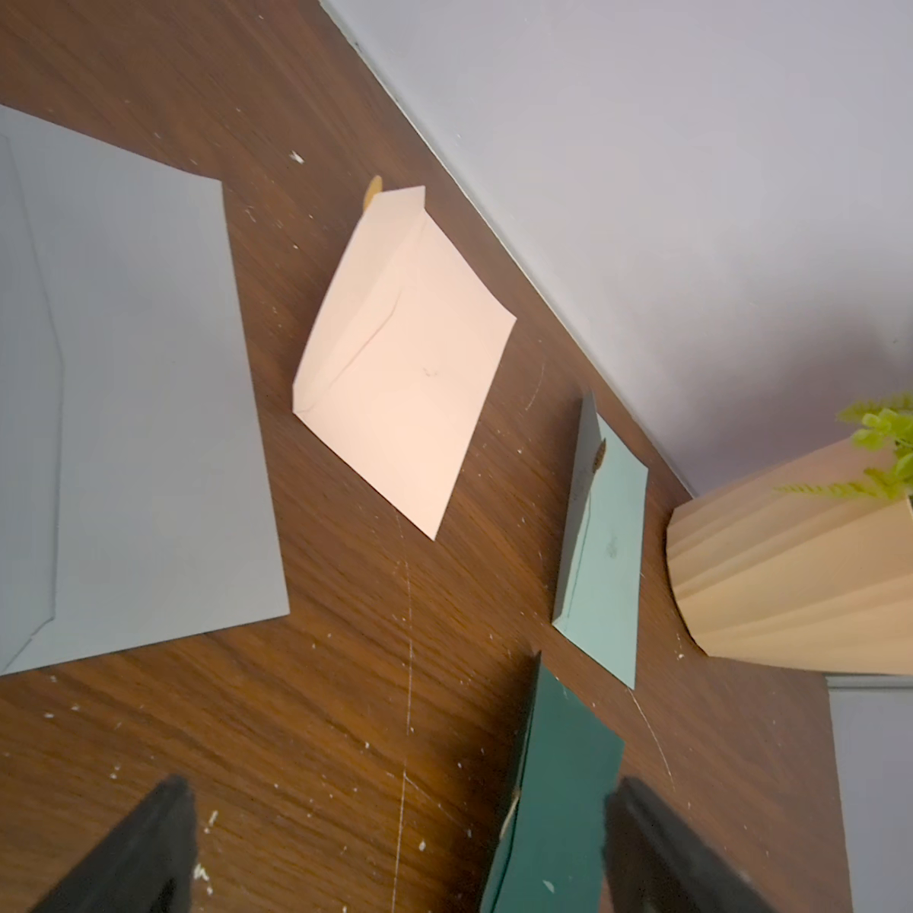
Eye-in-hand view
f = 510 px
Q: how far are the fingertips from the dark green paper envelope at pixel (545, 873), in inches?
10.5 inches
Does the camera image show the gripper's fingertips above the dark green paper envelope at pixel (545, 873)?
yes
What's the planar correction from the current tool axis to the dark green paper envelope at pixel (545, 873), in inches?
right by 3.4 inches, then down by 9.0 inches
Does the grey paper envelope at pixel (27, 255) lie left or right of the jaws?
left
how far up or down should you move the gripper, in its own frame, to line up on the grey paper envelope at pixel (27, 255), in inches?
up by 3.0 inches
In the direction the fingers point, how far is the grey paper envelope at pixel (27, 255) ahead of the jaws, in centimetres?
16.8 centimetres
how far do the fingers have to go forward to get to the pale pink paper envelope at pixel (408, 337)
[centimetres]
28.9 centimetres
